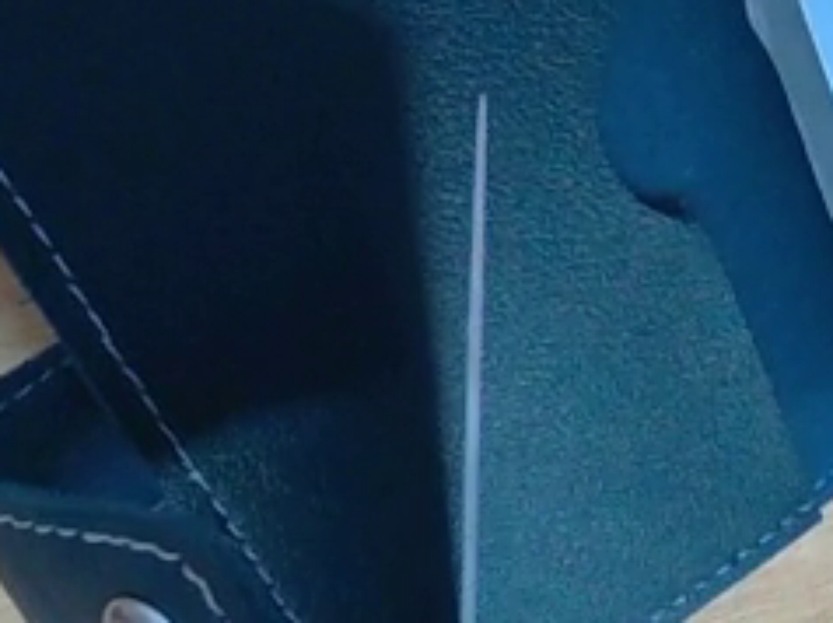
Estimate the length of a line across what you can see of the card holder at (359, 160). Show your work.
Real size: about 7.5 cm
Edges: (4, 255), (765, 53)
Size in pixels = sqrt((765 - 4)^2 + (255 - 53)^2) = 787 px
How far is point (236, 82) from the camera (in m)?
0.115
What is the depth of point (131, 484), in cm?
12.3
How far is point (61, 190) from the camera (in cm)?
11.3
